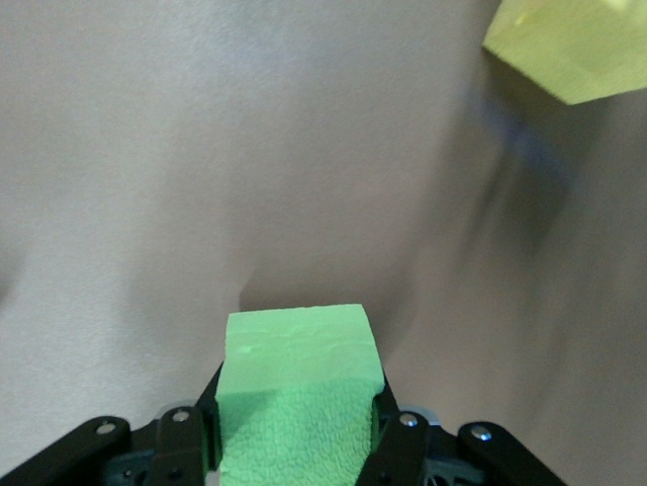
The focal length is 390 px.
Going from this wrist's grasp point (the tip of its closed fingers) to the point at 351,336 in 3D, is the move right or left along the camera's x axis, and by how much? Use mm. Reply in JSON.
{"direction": "right", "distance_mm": 20}

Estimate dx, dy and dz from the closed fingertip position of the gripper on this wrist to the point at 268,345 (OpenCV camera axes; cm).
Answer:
(-1.1, -2.7, -2.2)

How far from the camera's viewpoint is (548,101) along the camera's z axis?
0.194 metres

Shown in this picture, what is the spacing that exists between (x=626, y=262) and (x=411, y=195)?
5.48 inches

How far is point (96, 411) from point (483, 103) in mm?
235

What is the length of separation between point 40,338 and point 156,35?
5.46 inches

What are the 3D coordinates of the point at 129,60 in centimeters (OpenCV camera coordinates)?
(-7.9, -7.6, 15.7)

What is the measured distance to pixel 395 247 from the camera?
7.66 inches

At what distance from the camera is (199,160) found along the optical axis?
6.67 inches

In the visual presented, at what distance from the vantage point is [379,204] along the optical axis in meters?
0.189

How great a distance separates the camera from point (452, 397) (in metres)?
0.218

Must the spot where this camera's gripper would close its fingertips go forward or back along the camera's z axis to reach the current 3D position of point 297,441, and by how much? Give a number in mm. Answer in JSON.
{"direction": "back", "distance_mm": 39}

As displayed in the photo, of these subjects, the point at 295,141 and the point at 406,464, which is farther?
the point at 295,141

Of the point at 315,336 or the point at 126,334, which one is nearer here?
the point at 315,336

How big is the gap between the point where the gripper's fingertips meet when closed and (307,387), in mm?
44

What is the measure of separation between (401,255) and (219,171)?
95 mm

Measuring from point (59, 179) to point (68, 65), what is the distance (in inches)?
1.78

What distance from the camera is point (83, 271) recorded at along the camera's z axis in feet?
0.555

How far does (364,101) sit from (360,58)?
1.9cm

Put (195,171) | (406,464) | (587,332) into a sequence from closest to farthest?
1. (406,464)
2. (195,171)
3. (587,332)

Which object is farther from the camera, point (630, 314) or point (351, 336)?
point (630, 314)

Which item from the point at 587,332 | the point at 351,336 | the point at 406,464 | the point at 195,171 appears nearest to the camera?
the point at 406,464

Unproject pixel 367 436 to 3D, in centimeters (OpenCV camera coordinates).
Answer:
(1.3, 6.2, 12.8)

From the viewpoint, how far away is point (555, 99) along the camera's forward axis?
0.636 ft

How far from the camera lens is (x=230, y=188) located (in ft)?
0.572

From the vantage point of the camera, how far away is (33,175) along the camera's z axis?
0.158 m

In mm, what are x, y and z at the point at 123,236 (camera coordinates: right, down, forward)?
(-88, -5, 170)
